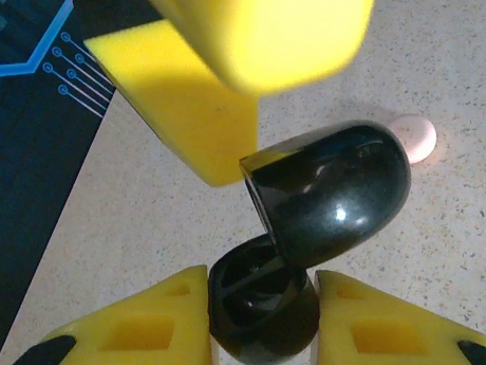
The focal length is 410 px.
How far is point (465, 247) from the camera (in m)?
0.31
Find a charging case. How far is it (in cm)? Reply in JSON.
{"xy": [333, 193], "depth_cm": 6.6}
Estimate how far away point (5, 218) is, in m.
0.60
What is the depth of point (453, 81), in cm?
39.2
